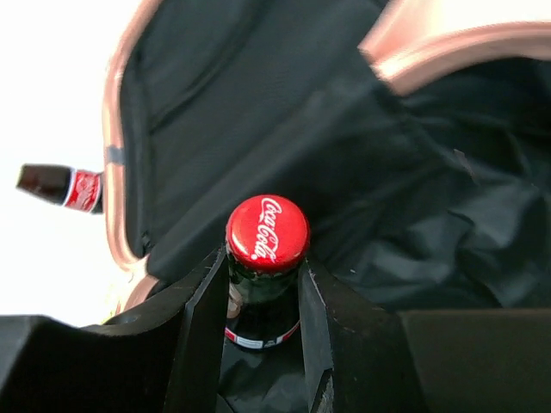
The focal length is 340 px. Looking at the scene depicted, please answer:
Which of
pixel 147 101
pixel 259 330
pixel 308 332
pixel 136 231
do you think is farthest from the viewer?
pixel 147 101

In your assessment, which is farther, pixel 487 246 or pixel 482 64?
pixel 487 246

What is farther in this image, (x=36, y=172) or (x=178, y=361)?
(x=36, y=172)

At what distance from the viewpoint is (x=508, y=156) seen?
0.20m

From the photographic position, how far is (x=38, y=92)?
67.9 centimetres

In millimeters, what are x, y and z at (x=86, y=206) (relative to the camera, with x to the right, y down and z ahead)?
(-252, -3, 446)

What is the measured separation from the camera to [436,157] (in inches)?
8.34

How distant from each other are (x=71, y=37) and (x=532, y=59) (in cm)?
82.7

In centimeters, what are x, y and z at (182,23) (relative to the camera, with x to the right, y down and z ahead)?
(-12.7, -24.9, 45.2)

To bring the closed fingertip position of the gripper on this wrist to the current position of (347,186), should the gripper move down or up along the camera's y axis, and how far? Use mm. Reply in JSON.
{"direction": "up", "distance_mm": 35}

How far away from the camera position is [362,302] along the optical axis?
85 mm

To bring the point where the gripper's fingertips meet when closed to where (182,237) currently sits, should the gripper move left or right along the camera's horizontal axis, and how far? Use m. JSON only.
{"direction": "left", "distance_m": 0.073}

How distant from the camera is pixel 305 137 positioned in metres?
0.21

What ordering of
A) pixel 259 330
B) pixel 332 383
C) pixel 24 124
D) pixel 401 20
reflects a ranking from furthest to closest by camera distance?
1. pixel 24 124
2. pixel 401 20
3. pixel 259 330
4. pixel 332 383

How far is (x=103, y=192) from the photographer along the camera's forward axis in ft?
1.40

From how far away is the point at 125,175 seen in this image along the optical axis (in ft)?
1.44

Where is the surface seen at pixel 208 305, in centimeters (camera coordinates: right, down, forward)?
(-2.0, 2.8, 9.9)

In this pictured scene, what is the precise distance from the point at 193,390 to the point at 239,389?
0.26 meters

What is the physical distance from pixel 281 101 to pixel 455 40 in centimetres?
13.8

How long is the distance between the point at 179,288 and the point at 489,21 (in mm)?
168

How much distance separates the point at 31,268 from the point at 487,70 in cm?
75.3

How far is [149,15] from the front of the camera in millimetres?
489

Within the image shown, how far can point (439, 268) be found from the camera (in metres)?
0.23

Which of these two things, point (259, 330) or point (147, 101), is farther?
point (147, 101)

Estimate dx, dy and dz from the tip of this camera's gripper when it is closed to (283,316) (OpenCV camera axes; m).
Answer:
(0.008, 0.028, 0.000)

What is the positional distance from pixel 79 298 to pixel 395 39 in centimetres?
69.3

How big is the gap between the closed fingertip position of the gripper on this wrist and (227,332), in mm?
47
